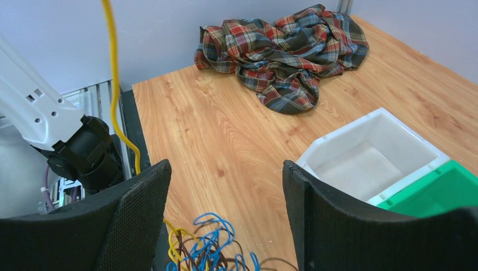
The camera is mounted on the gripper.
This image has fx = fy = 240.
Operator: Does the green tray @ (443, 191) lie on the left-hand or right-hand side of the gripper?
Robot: right
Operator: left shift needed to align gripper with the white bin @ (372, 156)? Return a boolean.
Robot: false
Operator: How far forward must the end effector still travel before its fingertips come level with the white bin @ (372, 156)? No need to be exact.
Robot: 169 mm
